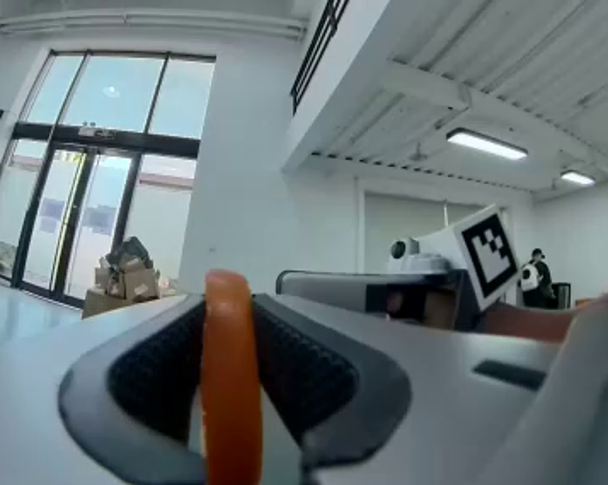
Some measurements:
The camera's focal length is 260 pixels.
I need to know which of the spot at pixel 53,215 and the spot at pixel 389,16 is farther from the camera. the spot at pixel 53,215
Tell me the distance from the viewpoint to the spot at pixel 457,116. about 2.43 m
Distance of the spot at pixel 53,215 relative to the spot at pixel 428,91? about 4.81 m
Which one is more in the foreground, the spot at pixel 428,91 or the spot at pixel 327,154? the spot at pixel 428,91
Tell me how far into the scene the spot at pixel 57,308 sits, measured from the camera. about 2.47 m
